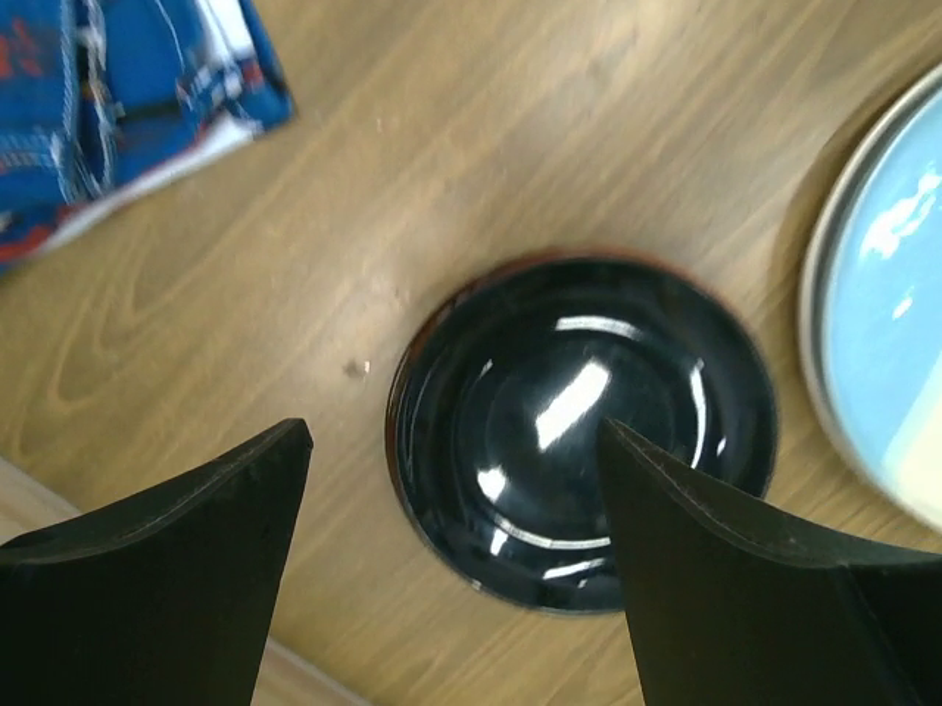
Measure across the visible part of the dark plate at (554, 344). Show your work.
Real size ≈ 14.6 cm
Edge pixels: (426, 541), (719, 306)
Size in the image = √((719 - 426)² + (541 - 306)²) = 376 px
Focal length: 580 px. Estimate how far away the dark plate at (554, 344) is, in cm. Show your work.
Depth = focal length × real size / size in the image = 580 × 14.6 / 376 = 22.5 cm
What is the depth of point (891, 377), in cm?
23.0
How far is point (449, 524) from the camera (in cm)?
23.7
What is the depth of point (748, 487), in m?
0.230
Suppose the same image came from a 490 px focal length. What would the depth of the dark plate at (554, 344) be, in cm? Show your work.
Depth = focal length × real size / size in the image = 490 × 14.6 / 376 = 19.0 cm
